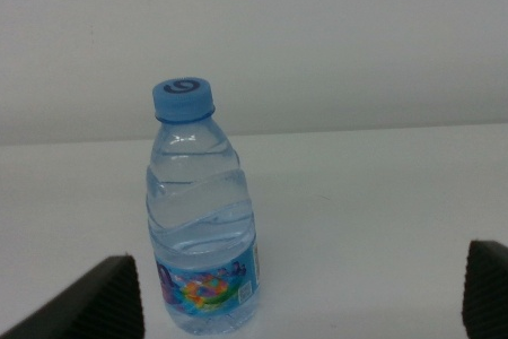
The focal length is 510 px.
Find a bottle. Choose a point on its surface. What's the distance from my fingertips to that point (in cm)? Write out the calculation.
Where the fingertips would meet: pixel (308, 302), depth ≈ 11.9 cm
Bottle: pixel (202, 235), depth ≈ 29.2 cm
Forward = object depth − fingertip depth = 29.2 − 11.9 = 17.3 cm
Right of the fingertips ≈ -5.0 cm
Down from the fingertips ≈ 0.9 cm
Distance = √(forward² + right² + down²) = √(17.3² + (-5.0)² + 0.9²) = 18.0 cm
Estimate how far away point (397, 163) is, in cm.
52.0
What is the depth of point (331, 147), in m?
0.557
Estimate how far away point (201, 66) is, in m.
0.610
